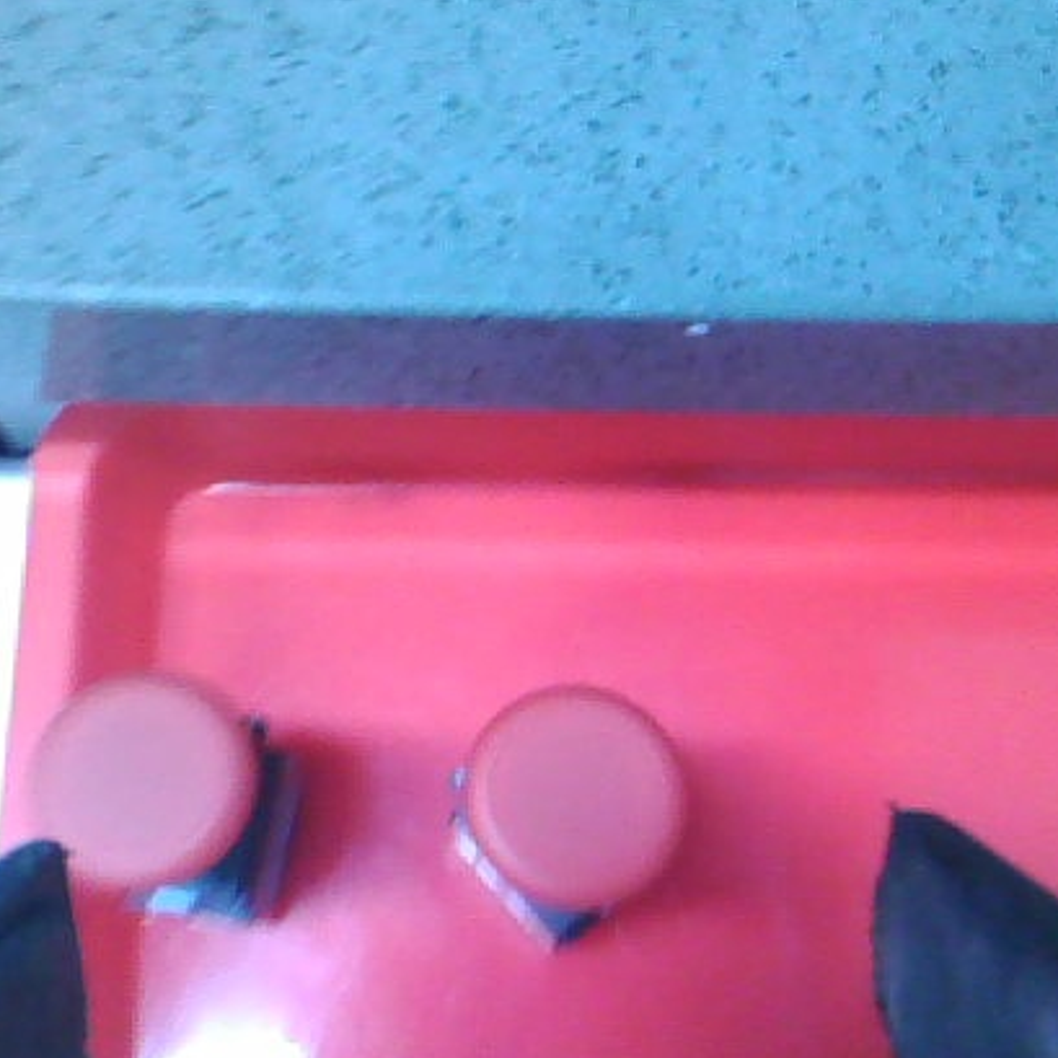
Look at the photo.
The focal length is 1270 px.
**depth of the red button near 146,764
No need to be exact.**
roughly 21 centimeters

**Does the red button near 146,764 measure less than 4.9 centimeters from side to side?**
yes

**What depth would a depth sensor at the camera report for the red tray near 1025,632? No need to be exact.**
roughly 30 centimeters

